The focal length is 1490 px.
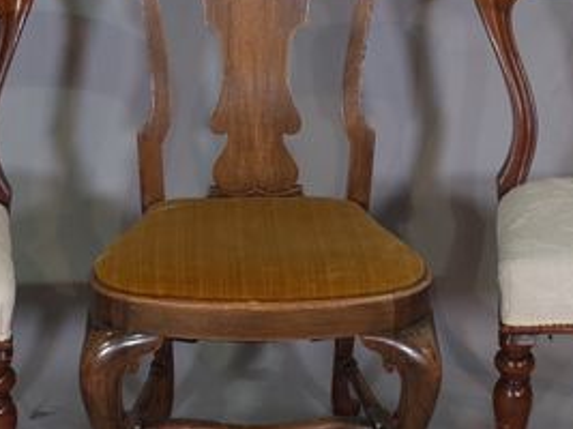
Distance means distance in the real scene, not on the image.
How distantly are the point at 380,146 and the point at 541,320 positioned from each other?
929mm

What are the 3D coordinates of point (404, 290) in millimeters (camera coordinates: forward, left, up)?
(2373, -188, -121)

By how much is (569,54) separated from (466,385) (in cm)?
76

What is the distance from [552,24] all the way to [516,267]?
96 centimetres

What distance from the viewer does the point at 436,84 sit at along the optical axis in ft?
10.7

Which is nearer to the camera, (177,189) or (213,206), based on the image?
(213,206)

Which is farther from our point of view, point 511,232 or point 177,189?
point 177,189

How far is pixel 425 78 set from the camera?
3.26 m

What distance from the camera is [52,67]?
3210 mm

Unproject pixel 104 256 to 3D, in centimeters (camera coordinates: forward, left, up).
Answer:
(249, 31, -7)

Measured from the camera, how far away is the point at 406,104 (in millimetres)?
3271

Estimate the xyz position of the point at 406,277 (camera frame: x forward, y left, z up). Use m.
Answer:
(2.40, -0.19, -0.10)

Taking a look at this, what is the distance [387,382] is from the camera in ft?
10.9

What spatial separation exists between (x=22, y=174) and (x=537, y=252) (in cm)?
130

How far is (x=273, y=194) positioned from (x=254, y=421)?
55cm

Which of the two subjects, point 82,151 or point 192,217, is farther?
point 82,151

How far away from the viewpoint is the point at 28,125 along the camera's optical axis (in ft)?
10.6

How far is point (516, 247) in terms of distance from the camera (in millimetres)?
2506

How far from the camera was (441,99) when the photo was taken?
3.27m

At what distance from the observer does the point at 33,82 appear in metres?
3.22

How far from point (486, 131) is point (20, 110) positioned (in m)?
1.02
